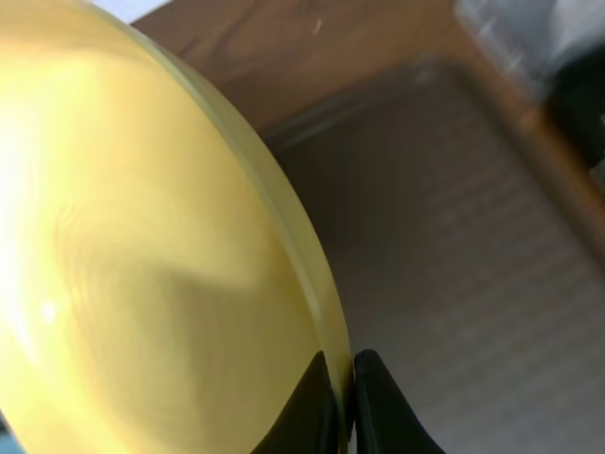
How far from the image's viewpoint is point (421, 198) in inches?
13.42

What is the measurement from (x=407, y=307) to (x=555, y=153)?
0.593 feet

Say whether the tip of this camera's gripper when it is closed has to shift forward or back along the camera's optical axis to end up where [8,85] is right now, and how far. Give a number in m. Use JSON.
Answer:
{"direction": "forward", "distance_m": 0.020}

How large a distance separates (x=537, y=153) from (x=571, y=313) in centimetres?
13.4

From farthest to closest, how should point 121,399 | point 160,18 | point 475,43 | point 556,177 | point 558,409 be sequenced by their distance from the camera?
point 160,18, point 475,43, point 556,177, point 558,409, point 121,399

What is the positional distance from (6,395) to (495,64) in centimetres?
40.7

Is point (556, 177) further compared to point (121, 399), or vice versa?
point (556, 177)

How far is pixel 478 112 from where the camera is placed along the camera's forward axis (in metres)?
0.352

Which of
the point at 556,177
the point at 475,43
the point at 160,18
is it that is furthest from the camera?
the point at 160,18

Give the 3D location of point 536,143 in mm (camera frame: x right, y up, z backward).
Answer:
(200, 72, -332)

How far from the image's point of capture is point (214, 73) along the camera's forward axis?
416 millimetres

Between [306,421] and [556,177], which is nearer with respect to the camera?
[306,421]

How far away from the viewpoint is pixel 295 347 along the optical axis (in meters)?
0.102

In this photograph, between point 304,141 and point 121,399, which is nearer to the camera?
point 121,399

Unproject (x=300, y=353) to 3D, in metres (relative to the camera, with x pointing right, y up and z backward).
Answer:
(0.000, -0.031, -0.102)

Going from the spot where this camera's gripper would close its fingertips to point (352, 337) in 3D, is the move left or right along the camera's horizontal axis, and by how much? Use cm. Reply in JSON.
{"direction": "right", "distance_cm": 3.2}

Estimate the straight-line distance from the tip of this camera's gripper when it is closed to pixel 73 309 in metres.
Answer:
0.087

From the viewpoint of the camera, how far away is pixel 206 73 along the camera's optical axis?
41.8cm

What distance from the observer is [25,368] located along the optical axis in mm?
140

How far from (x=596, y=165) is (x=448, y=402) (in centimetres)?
22.9

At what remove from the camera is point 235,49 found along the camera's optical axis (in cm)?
42.1

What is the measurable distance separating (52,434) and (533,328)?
301 mm

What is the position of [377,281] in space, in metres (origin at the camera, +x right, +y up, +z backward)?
(0.061, -0.044, -0.328)

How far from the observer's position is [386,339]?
31.4 cm

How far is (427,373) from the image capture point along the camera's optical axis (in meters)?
0.301

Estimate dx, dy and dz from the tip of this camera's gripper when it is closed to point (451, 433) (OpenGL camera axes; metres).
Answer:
(0.101, -0.116, -0.192)

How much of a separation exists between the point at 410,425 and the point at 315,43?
0.406 meters
